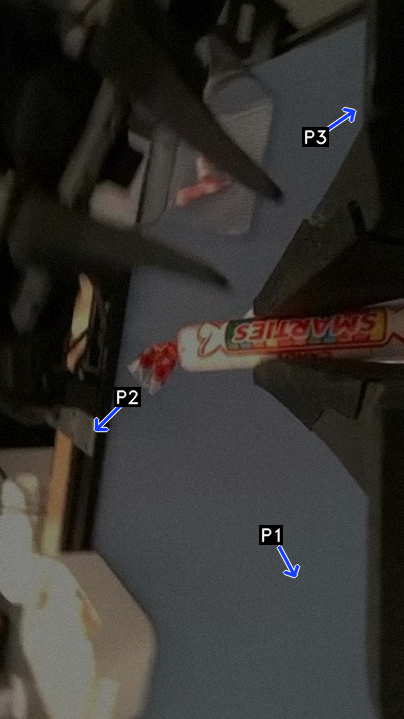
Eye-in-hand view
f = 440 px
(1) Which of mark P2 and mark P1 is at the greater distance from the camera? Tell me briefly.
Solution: Mark P2, I'd say.
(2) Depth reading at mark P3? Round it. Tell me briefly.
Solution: Depth: 33 centimeters.
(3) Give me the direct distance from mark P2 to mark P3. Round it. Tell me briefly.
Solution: approx 46 centimeters
